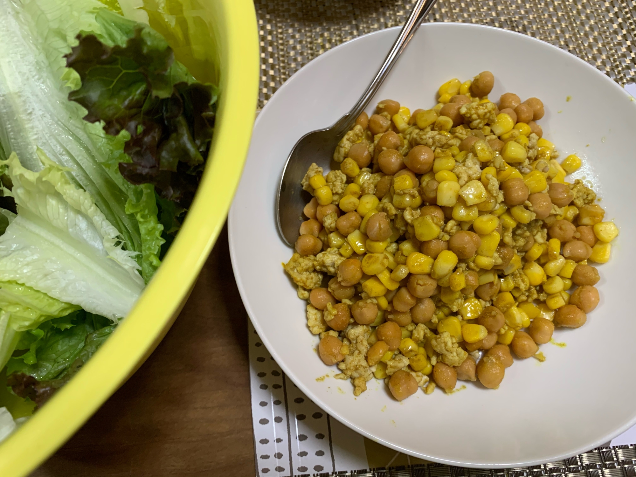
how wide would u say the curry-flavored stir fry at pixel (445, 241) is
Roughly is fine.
15 centimeters
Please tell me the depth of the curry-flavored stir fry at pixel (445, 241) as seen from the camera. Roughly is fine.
25 centimeters
